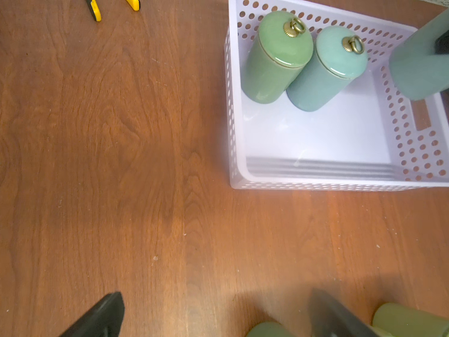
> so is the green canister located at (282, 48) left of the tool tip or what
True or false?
False.
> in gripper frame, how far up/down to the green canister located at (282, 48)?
11.5 cm up.
